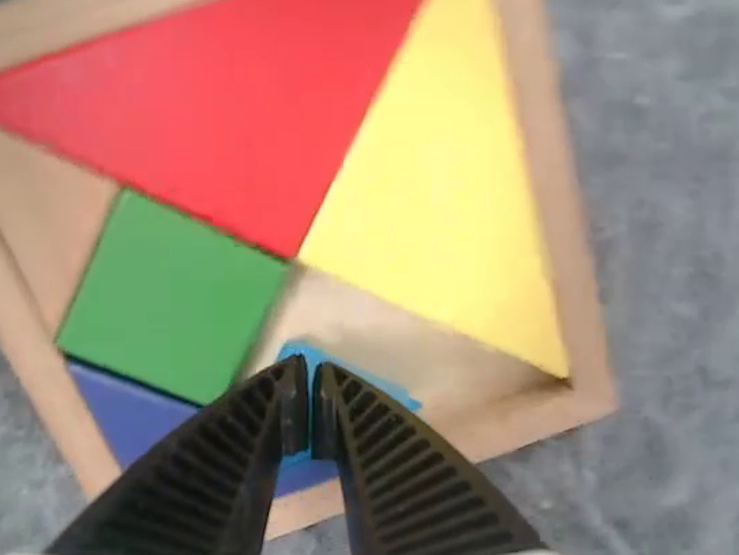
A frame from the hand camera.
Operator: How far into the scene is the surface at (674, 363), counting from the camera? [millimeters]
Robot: Roughly 158 mm.
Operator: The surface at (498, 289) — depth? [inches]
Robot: Roughly 5.6 in.
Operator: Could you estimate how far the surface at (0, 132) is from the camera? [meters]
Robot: Roughly 0.120 m.
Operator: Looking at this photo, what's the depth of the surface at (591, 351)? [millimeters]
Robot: Roughly 150 mm.
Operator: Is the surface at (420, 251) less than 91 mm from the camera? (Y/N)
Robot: N.
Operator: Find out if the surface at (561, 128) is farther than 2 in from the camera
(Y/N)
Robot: Y.
